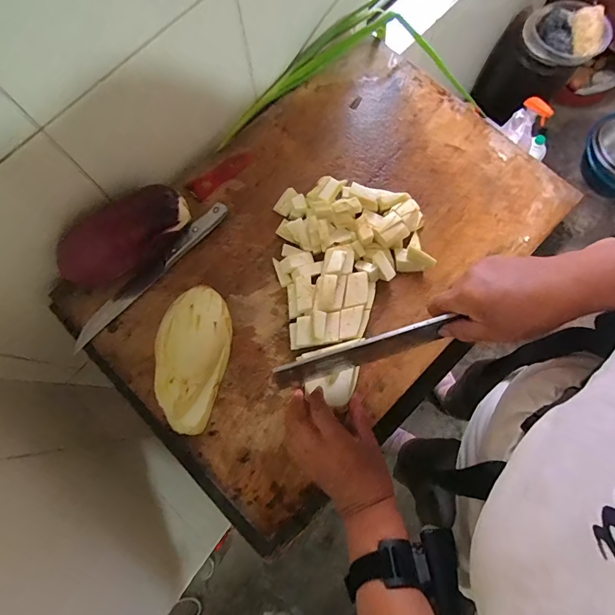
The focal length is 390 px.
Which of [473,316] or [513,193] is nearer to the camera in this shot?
[473,316]

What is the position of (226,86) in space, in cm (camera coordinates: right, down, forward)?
(-10.7, -29.1, 51.4)

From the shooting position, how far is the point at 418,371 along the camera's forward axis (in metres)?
0.46

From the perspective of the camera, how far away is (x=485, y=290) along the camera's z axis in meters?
0.32

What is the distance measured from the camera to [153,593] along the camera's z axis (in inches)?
17.69

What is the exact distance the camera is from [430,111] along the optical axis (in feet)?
1.80

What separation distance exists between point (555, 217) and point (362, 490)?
0.42 metres

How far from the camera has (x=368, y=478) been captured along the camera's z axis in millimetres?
374

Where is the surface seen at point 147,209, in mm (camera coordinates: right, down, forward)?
(-186, -114, 452)

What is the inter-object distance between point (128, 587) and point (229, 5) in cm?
65.4

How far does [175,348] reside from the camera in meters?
0.44

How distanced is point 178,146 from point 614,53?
1.49 m

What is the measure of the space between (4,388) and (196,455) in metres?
0.31

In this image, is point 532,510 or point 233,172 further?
point 233,172

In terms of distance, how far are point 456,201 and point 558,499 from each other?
38.4 cm

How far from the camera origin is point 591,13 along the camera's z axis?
1.01 meters

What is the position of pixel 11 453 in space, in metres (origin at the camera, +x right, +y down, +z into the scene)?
(-0.346, 0.171, 0.455)

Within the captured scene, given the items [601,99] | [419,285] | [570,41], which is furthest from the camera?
[601,99]

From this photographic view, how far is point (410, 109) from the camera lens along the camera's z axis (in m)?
0.55

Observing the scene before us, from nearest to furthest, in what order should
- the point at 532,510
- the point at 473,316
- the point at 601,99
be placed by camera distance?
the point at 532,510
the point at 473,316
the point at 601,99

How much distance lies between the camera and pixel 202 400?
1.461 feet

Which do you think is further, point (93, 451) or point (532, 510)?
point (93, 451)

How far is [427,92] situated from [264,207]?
0.29 m
